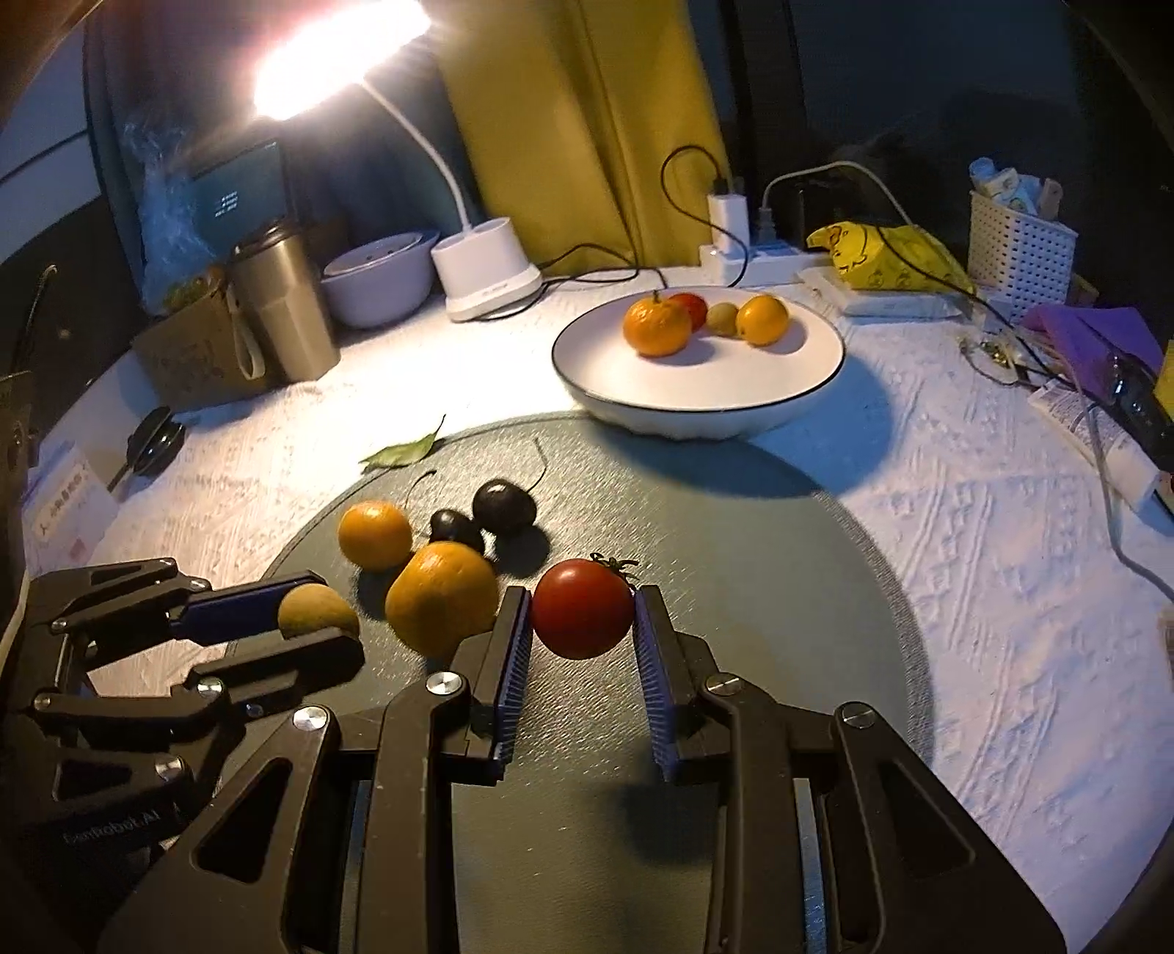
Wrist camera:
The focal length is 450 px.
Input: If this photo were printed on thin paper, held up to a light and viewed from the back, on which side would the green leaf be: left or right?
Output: Right
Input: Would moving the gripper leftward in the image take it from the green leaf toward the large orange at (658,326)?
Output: No
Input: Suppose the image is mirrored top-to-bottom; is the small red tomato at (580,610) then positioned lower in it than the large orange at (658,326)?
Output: No
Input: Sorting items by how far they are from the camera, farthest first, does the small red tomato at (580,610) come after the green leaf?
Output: Yes
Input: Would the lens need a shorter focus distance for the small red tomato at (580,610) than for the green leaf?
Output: Yes
